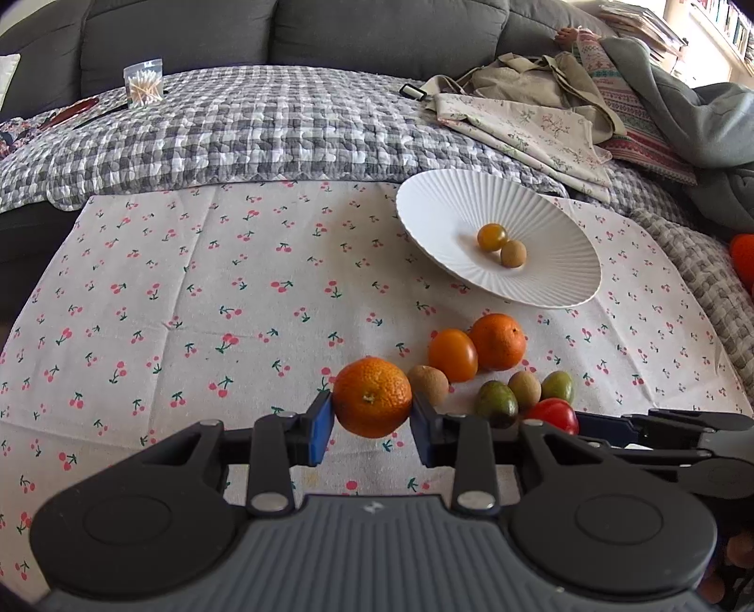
**If I tell you to grab whichever is farther left in the image, which do you take, the mandarin at pixel [370, 390] or the red tomato at pixel [553, 411]?
1. the red tomato
2. the mandarin**
2.

**In this photo, which way should my eyes move to go from the red tomato at pixel [553, 411] to the mandarin at pixel [370, 390], left or right?
1. left
2. right**
1.

**If both were identical tools, which would look smaller to this wrist camera, the mandarin at pixel [370, 390] or the small tan fruit at pixel [425, 379]?
1. the small tan fruit
2. the mandarin**
1.

**To get the mandarin at pixel [370, 390] sharp after focusing on the small tan fruit at pixel [425, 379], would the focus have to move farther out?
1. no
2. yes**
1.

**Should someone behind the camera, looking the same way, grab the cherry-print cloth at pixel [176, 309] with their right or left hand if they want to reach across their body?
1. left
2. right**
2.

